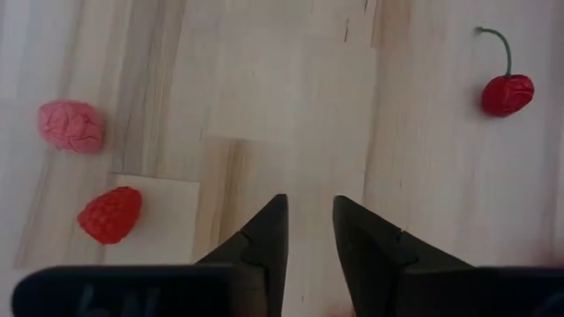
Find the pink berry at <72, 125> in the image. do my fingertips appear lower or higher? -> lower
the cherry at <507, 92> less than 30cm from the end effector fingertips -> yes
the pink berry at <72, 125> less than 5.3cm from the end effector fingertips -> no
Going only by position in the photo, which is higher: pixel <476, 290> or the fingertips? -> the fingertips
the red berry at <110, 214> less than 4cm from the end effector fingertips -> no
